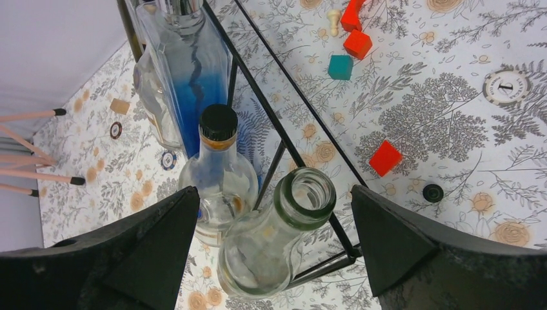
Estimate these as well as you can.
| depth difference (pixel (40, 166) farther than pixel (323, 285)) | 0.402 m |
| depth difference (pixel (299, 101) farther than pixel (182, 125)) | 0.126 m |
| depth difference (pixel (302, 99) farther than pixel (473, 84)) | 0.082 m |
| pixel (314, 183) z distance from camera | 0.142 m |
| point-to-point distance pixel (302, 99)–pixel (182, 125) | 0.178 m |
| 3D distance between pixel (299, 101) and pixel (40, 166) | 0.786 m |
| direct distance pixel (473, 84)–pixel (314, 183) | 0.283 m |
